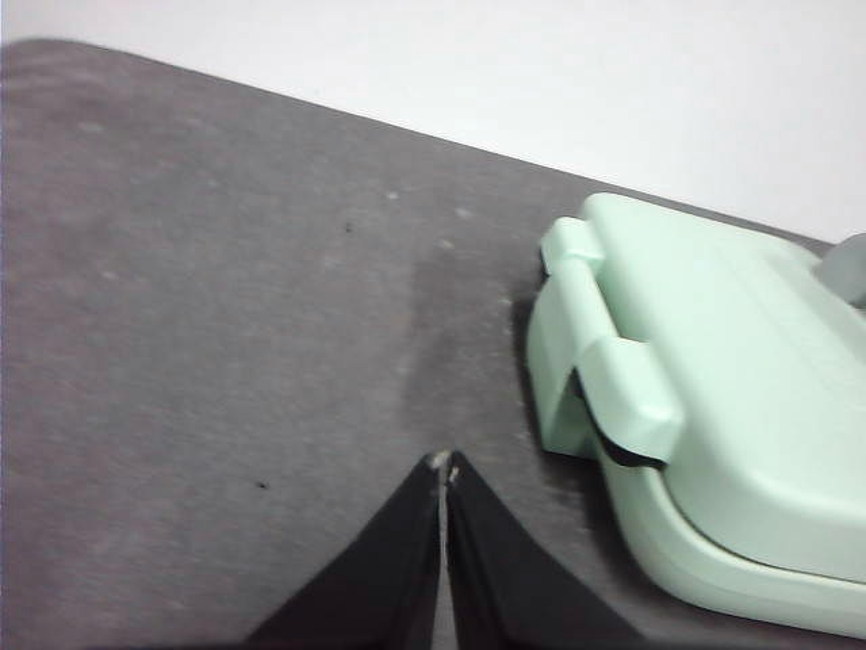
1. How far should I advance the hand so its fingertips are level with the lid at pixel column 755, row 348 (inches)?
5.5in
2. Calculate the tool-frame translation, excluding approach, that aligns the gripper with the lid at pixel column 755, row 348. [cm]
13.2cm right / 3.1cm down
